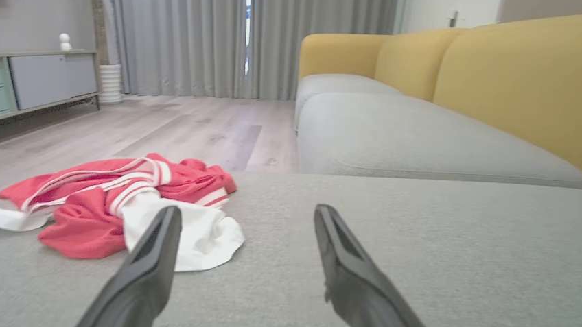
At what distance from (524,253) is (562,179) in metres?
0.514

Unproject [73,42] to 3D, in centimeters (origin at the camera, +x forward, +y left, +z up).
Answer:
(286.7, 197.0, 111.5)

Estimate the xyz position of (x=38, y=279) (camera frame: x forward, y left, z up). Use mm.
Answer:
(244, 208, -95)

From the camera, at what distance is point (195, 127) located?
2346mm

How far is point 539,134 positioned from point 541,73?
176mm

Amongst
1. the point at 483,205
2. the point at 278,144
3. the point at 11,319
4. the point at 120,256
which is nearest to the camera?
the point at 11,319

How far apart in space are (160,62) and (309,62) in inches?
72.35

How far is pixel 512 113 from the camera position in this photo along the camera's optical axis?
3.661ft

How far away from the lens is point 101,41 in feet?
9.781

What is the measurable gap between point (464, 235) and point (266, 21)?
3.655 meters

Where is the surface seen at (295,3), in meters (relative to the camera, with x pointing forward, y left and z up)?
(3.579, -0.035, 1.641)

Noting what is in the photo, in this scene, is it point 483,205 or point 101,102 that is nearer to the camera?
point 483,205

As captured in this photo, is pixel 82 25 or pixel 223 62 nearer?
pixel 82 25

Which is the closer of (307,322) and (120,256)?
(307,322)

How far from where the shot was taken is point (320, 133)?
0.981 meters

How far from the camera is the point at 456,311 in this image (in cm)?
25.0

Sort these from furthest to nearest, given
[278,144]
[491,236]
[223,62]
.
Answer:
[223,62]
[278,144]
[491,236]

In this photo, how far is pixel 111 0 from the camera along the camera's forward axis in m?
3.507

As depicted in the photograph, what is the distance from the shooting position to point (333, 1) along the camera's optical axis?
3.584m

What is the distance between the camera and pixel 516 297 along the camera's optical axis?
0.878 ft

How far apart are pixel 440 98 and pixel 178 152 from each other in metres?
1.325

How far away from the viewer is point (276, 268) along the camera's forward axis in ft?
0.911

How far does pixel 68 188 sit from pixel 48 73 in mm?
2329
